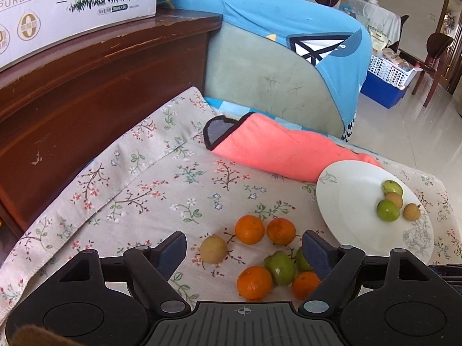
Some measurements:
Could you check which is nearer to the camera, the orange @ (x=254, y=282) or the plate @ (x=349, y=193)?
The orange
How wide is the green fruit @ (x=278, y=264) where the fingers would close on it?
~2.3 cm
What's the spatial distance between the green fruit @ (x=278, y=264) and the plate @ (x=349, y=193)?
~17.5 cm
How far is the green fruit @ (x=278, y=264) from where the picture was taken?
~21.9 cm
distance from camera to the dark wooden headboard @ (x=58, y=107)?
~19.8 cm
